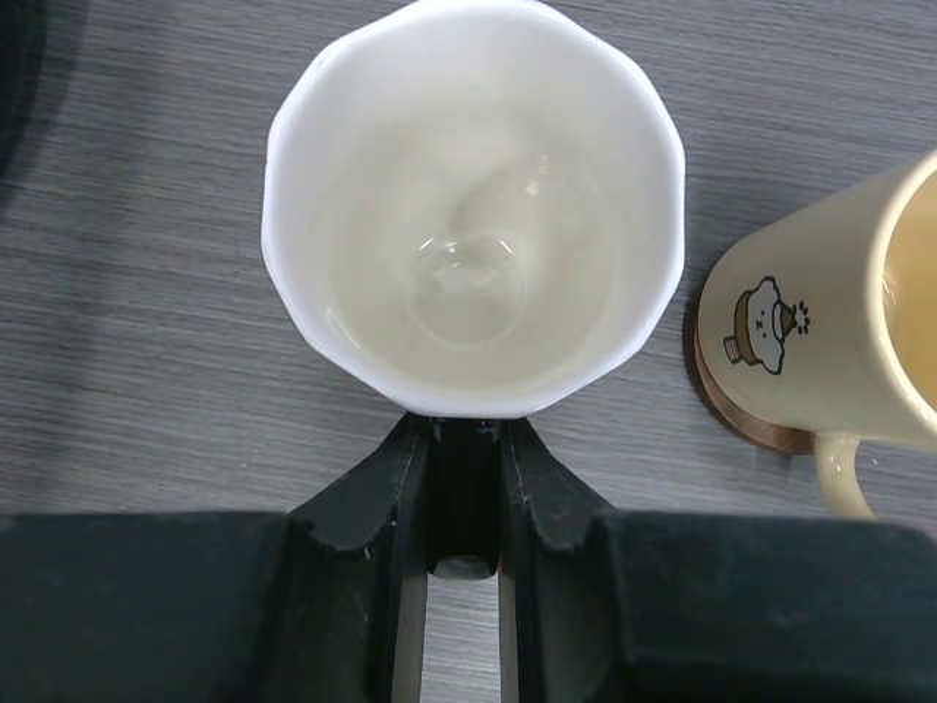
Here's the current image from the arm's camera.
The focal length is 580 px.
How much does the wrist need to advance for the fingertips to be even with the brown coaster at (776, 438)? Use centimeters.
3.5 centimeters

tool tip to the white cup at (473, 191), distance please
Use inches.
2.3 inches

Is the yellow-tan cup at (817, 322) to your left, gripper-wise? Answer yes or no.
no

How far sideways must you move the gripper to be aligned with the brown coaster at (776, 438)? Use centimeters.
12.2 centimeters to the right

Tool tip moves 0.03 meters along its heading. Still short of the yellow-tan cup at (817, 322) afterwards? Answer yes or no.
no

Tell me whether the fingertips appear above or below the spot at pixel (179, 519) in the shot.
above

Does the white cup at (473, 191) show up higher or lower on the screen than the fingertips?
higher

